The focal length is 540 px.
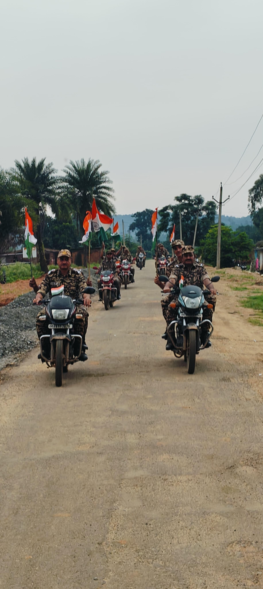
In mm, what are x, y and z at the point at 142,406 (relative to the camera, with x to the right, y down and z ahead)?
(119, 1230, 5980)

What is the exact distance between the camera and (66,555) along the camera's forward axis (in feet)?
10.2

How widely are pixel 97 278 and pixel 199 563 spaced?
89.9 feet

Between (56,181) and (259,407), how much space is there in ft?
106

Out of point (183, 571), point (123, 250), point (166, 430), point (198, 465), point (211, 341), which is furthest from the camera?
point (123, 250)

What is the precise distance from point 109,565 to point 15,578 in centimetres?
52

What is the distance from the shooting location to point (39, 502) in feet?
12.5

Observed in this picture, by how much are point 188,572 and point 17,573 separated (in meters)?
0.94

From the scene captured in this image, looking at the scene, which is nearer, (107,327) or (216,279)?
(216,279)

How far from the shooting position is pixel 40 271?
3962cm

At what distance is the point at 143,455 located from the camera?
4523 mm

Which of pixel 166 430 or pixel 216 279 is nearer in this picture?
pixel 166 430

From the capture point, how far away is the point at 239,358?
875 centimetres

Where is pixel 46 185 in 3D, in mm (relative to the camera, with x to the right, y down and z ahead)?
(-5639, -7229, 36062)

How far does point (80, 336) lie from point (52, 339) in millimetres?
486

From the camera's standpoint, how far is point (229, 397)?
6.33m

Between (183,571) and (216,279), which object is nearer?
(183,571)

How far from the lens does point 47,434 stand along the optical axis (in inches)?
205

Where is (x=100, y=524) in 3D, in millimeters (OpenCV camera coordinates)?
(-194, 1447, 3432)

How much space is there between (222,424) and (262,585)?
2537 mm

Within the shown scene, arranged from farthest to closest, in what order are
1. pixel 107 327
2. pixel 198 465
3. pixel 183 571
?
pixel 107 327
pixel 198 465
pixel 183 571

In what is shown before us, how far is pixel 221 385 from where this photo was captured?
6.93m

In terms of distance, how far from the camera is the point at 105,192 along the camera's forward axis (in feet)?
142
